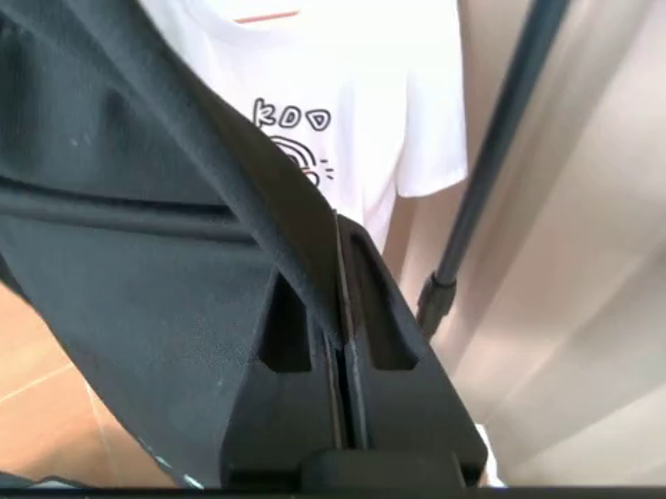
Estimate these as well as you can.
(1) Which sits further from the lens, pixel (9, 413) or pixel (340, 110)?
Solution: Pixel (9, 413) lies farther out.
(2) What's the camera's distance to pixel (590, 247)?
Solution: The depth is 65 cm.
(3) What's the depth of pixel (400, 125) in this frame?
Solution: About 58 cm from the camera.
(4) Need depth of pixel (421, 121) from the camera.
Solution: Around 57 cm.
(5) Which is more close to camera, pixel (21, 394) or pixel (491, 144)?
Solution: Pixel (491, 144) is closest.
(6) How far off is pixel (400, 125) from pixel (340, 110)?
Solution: Roughly 8 cm in a straight line.
